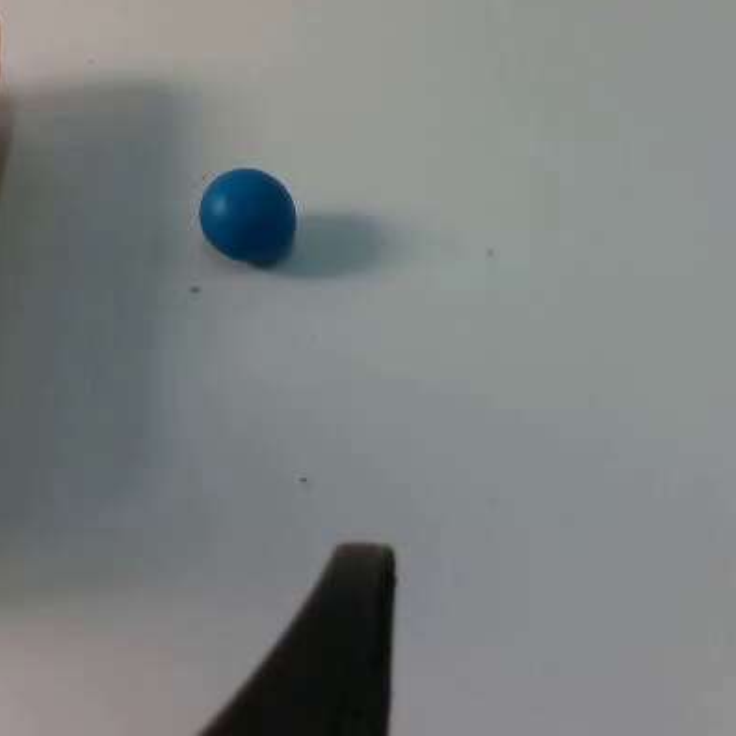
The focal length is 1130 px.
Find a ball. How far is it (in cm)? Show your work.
Pixel: (248, 212)
Opposite edges: (199, 218), (296, 218)
Size in pixels = 296 - 199 = 97 px
Real size ≈ 4.2 cm
Depth = focal length * real size / size in pixels = 1130 * 4.2 / 97 = 48.9 cm
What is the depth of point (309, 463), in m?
0.448
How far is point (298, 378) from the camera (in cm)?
47.7
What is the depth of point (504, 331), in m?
0.487
